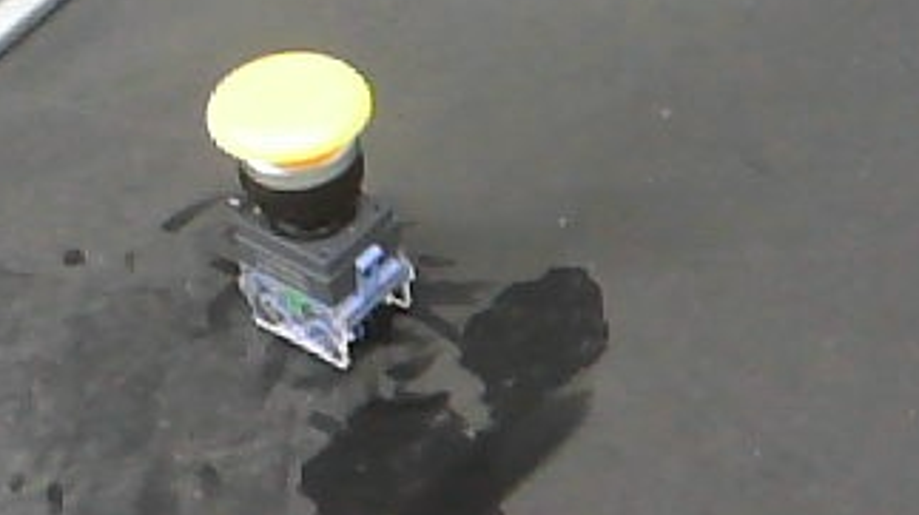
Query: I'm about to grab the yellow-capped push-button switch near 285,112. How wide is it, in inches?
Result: 1.5 in.
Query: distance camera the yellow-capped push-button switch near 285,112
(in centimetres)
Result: 33.3 cm.
